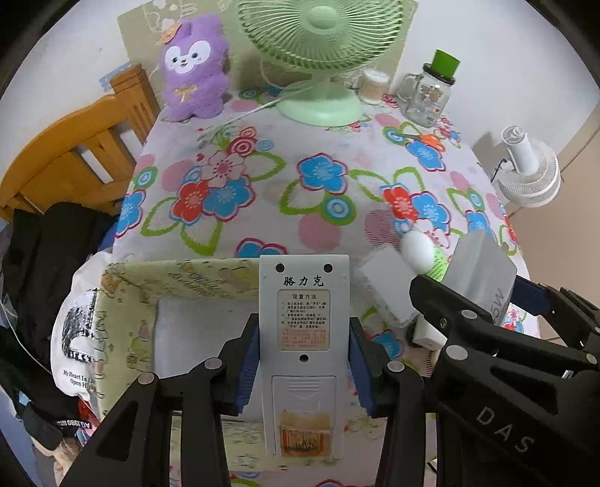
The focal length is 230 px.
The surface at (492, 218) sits 12.6 in from the camera.
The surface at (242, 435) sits 5.5 in from the camera.
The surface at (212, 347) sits 8.7 in from the camera.
